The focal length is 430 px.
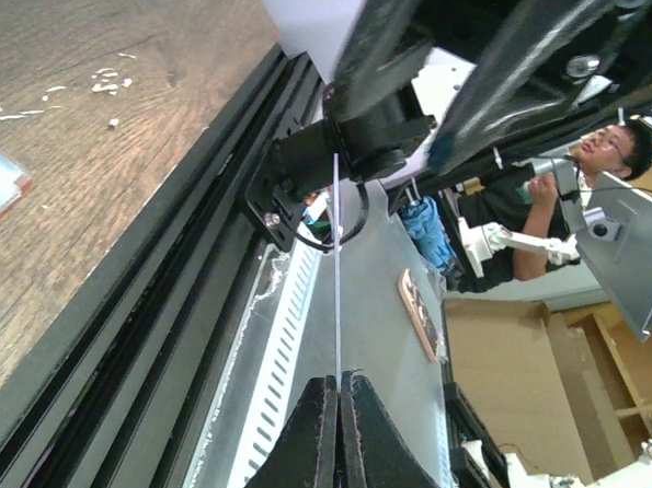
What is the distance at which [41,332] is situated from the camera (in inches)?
7.58

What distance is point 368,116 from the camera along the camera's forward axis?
35.7 cm

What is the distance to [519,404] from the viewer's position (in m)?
2.875

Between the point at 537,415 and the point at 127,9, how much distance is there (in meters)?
3.206

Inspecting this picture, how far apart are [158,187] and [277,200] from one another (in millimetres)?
127

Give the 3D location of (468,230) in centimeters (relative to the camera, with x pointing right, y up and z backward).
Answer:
(46.6, 4.5, -139.2)

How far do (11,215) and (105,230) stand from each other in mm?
48

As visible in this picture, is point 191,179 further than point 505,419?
No

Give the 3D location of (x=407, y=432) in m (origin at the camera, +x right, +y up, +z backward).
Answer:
(0.097, -0.226, -0.507)

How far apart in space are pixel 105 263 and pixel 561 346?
3.599 m

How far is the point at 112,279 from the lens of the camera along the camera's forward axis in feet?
0.775

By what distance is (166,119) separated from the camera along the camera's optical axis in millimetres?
320

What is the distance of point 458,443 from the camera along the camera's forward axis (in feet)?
2.186

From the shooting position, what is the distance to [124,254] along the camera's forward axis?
0.816ft

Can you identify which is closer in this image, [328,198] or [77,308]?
[77,308]

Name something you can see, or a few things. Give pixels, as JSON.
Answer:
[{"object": "card", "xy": [338, 264]}]

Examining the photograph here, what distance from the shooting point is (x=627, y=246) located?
751 mm

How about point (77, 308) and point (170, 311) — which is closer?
point (77, 308)
